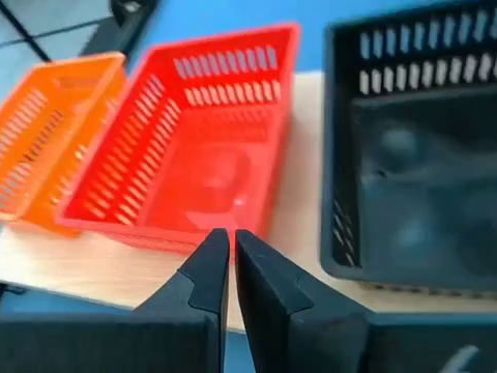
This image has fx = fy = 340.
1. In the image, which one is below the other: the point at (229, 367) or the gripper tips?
the point at (229, 367)
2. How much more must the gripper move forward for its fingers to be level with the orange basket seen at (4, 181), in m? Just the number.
0.172
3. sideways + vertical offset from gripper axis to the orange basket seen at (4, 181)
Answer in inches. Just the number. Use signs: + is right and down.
(-7.0, 1.4)
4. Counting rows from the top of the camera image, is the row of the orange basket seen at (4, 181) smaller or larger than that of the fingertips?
smaller
